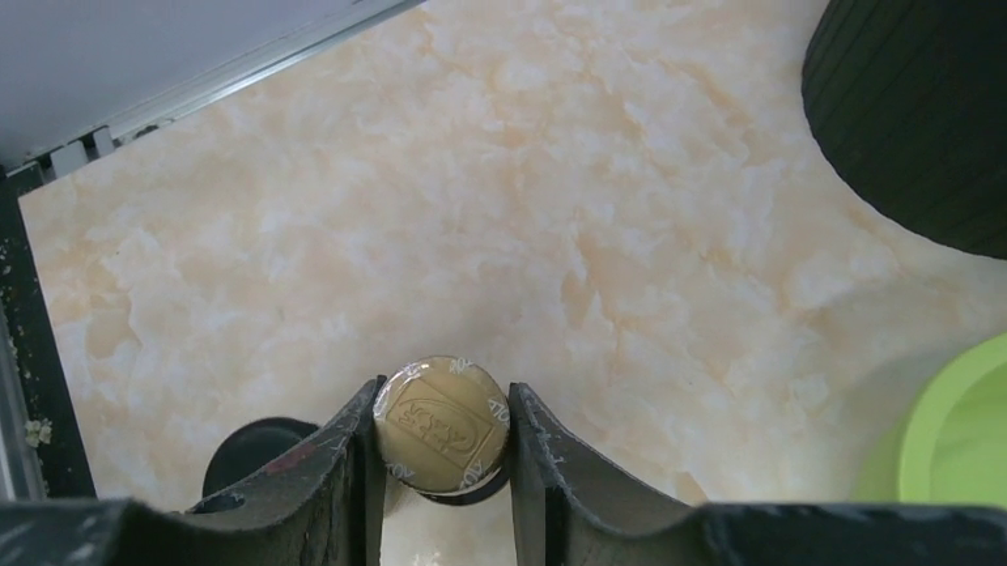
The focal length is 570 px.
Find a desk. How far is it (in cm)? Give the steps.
Location: (436, 196)
Edge pixels: (37, 257), (940, 246)
Size in pixels = sqrt((940 - 37)^2 + (257 - 246)^2) = 903 px
Real size: about 47.0 cm
Distance from the camera = focal length * real size / size in pixels = 570 * 47.0 / 903 = 29.7 cm
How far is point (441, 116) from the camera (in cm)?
31.7
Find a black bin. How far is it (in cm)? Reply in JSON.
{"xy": [918, 118], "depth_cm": 23.0}
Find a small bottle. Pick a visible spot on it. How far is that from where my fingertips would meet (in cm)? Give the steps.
Where the fingertips would meet: pixel (450, 395), depth: about 14.9 cm
Small bottle: pixel (442, 421), depth: about 11.2 cm
Ahead = object depth - fingertip depth = 11.2 - 14.9 = -3.7 cm
Right of the fingertips: about -0.1 cm
Down from the fingertips: about 0.0 cm
Total distance = sqrt(ahead^2 + right^2 + down^2) = sqrt((-3.7)^2 + (-0.1)^2 + 0.0^2) = 3.7 cm
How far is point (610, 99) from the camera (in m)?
0.311
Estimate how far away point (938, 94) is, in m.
0.218
